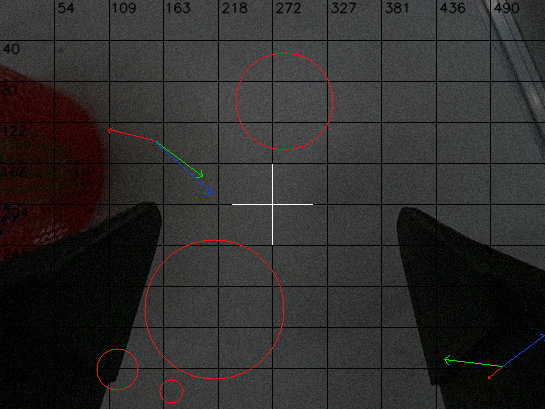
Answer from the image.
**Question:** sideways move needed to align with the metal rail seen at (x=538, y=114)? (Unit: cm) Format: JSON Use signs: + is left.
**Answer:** {"left_cm": -21.9}

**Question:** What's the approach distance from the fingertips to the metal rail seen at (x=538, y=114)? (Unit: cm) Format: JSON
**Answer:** {"estimate_cm": 17.6}

